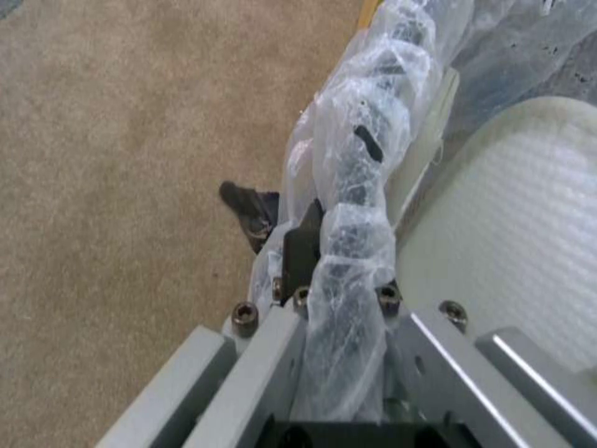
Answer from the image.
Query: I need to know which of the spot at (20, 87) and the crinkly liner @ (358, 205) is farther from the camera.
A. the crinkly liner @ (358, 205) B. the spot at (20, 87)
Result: B
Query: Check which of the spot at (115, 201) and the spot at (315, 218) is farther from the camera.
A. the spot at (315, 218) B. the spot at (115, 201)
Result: B
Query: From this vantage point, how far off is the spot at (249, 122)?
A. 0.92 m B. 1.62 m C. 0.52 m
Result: C
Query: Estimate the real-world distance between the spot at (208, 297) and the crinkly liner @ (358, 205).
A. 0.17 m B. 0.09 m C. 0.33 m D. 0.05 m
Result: C
